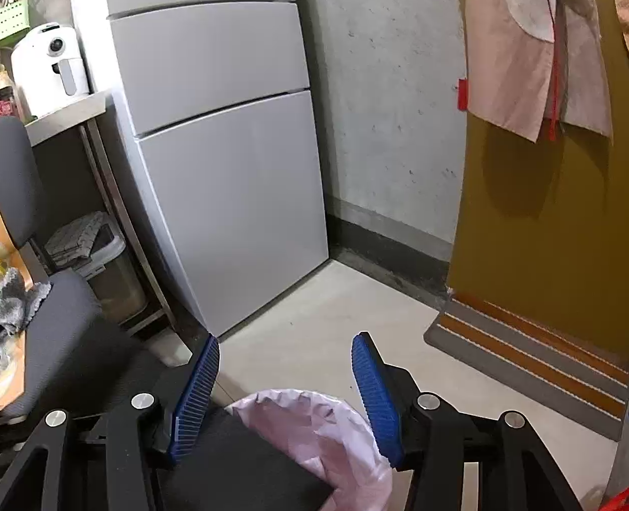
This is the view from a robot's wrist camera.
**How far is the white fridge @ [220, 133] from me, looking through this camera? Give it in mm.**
631

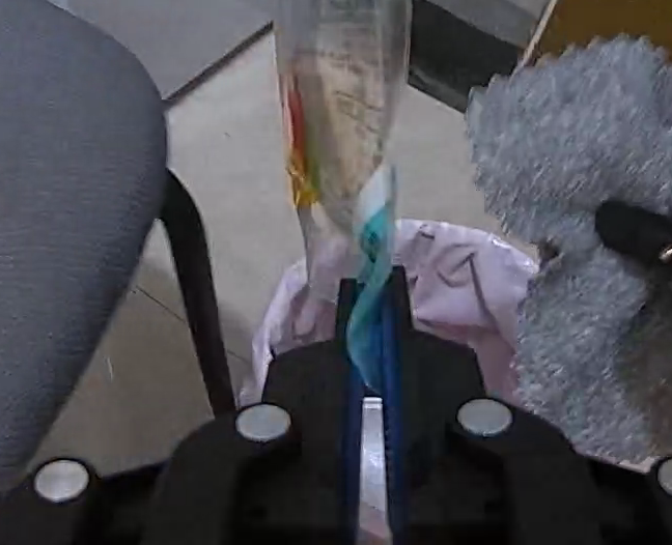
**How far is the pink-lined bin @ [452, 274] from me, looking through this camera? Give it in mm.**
532

